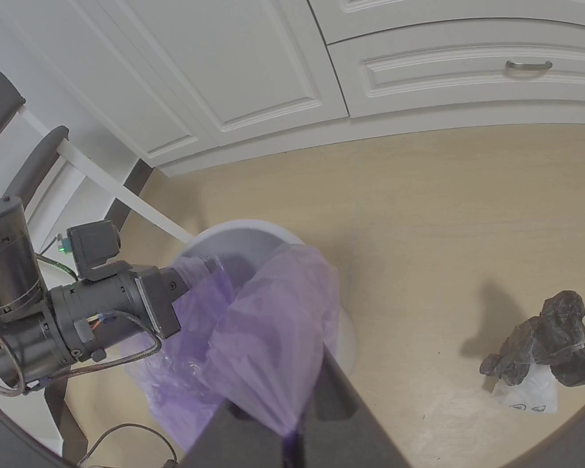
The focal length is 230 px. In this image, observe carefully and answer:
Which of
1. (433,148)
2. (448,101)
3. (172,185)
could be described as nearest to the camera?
(448,101)

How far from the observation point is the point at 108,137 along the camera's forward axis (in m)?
0.78

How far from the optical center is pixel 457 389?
258 millimetres

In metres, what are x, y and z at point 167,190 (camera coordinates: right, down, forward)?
(-0.513, -0.170, 0.856)

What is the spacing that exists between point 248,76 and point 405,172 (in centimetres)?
40.7

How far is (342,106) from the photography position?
46.4 centimetres

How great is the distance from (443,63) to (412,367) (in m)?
0.53

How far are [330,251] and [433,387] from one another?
29.6 cm

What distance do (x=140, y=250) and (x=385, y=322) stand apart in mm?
814

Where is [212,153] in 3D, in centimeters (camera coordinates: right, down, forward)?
(-26.6, -26.4, 71.0)

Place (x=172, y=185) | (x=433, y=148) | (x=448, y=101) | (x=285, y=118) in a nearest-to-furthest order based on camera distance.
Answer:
(x=448, y=101) → (x=433, y=148) → (x=285, y=118) → (x=172, y=185)

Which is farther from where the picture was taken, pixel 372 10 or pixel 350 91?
pixel 350 91

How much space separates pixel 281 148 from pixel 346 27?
377 mm

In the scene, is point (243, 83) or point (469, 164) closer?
point (469, 164)

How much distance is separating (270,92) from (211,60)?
0.15 m

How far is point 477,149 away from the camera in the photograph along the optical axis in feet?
1.32

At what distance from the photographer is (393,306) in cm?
35.7

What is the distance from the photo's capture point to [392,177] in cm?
46.9

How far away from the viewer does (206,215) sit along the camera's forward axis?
0.67 metres

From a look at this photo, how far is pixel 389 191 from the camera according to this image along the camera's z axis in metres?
0.46

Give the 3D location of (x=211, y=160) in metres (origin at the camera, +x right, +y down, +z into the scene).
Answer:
(-0.280, -0.253, 0.744)

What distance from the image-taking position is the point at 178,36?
346 mm

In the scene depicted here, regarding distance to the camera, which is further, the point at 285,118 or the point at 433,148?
the point at 285,118
